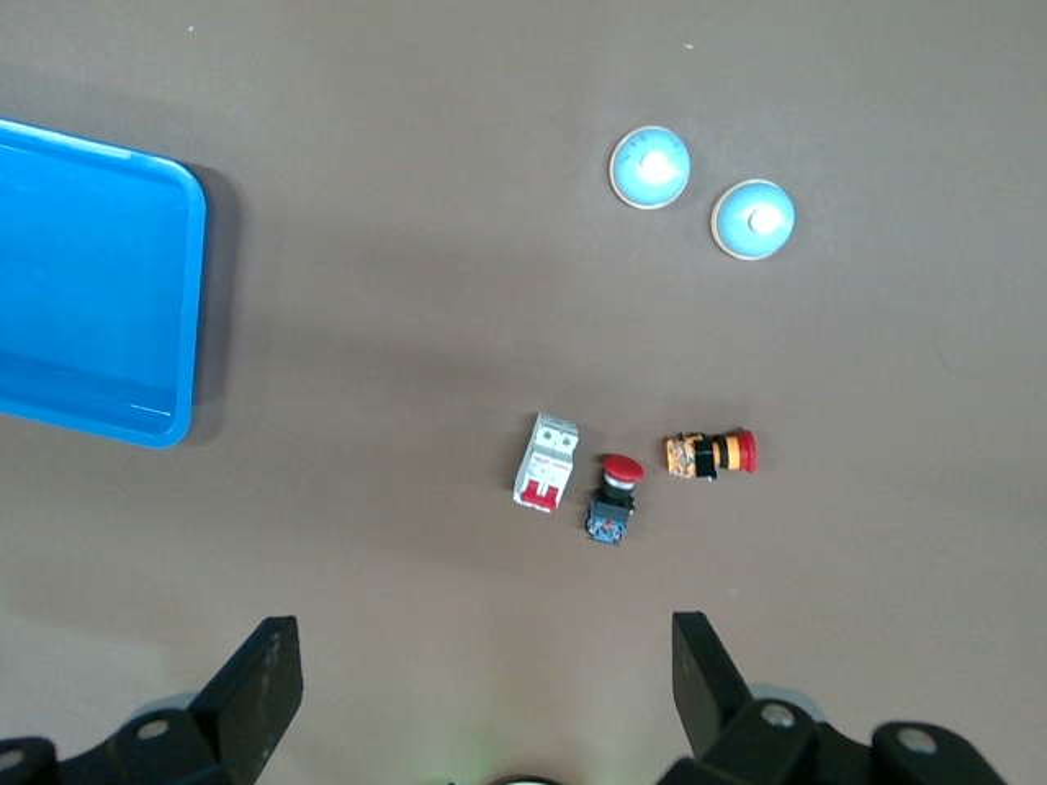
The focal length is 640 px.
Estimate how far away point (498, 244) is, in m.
0.548
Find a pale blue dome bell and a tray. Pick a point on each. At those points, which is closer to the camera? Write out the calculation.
Pale blue dome bell: pixel (648, 159), depth ~ 48.3 cm
Tray: pixel (100, 219), depth ~ 56.1 cm
Compare the depths: 48.3 < 56.1
Answer: pale blue dome bell
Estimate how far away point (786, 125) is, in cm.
50.7
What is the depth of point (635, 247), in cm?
54.2
